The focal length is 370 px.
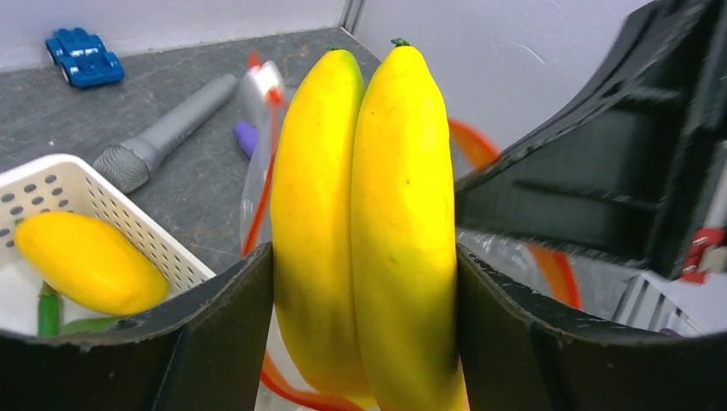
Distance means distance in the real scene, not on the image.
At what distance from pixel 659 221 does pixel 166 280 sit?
34.9cm

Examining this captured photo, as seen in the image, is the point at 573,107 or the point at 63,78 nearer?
the point at 573,107

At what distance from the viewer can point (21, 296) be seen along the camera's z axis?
1.003 feet

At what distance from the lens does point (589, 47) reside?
522 millimetres

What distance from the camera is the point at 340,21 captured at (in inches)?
30.57

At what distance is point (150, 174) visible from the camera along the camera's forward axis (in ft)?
1.274

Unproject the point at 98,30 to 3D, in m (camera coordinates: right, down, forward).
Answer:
(-0.350, -0.232, 0.494)

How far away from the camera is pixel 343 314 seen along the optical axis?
12.5 centimetres

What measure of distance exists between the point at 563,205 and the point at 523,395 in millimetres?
90

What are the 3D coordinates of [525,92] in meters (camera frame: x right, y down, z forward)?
(0.265, -0.185, 0.604)

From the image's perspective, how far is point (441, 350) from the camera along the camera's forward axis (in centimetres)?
11.6

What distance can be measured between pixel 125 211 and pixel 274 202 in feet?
0.763

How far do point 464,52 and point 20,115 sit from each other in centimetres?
62.4

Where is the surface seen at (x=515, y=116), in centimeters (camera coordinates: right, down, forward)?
(25.9, -15.2, 63.1)

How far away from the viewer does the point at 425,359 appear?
0.115m

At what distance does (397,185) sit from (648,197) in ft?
0.315

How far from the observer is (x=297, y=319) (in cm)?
13.0

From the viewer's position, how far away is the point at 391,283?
0.371ft

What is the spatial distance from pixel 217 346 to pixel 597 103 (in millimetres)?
147

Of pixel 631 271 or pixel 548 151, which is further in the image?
pixel 631 271

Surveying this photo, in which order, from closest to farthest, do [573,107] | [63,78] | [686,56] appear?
[686,56]
[573,107]
[63,78]

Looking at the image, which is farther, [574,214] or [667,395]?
[574,214]

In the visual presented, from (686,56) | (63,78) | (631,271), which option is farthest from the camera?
(631,271)
